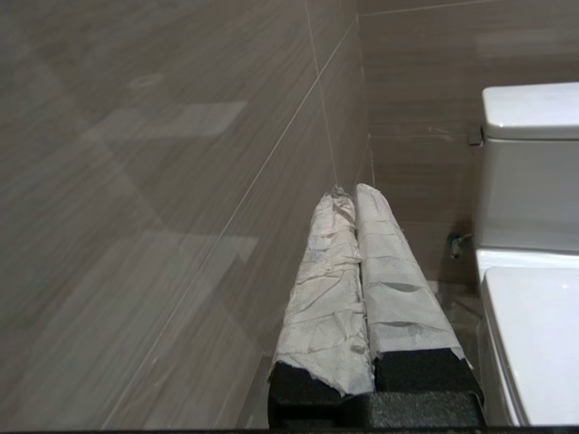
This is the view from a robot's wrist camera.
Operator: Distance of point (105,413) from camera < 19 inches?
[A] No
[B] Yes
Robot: [B] Yes
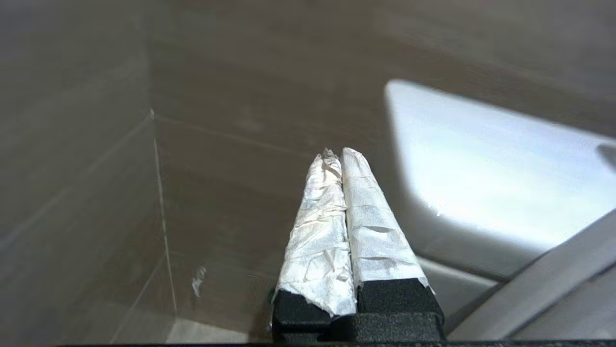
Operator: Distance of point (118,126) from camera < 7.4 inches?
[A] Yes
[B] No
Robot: [B] No
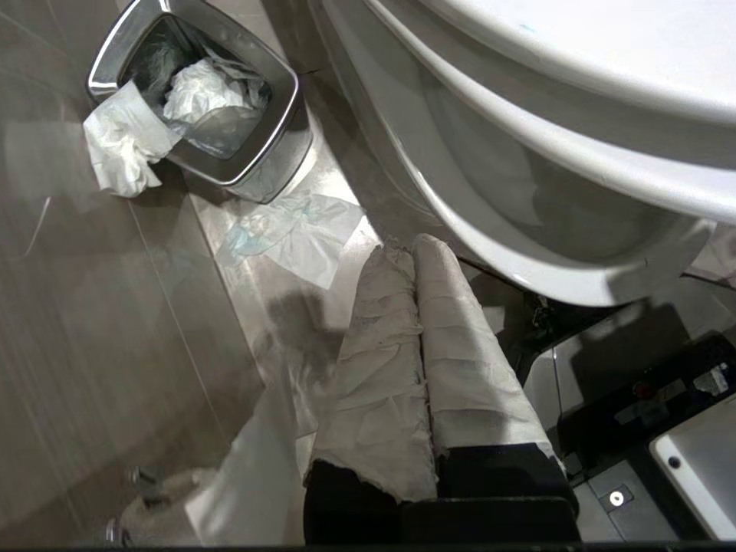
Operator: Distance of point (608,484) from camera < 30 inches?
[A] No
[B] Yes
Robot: [B] Yes
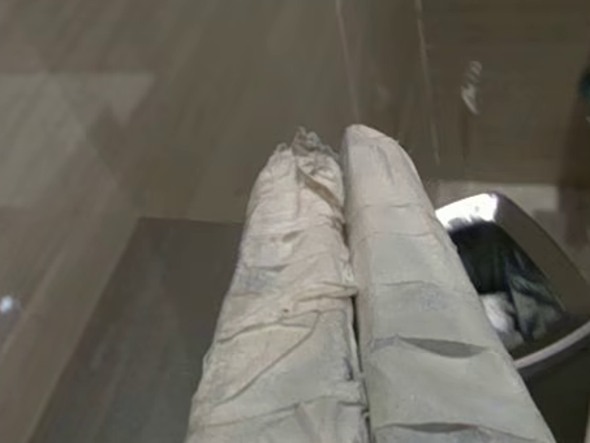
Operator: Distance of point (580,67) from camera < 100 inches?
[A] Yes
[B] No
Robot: [A] Yes
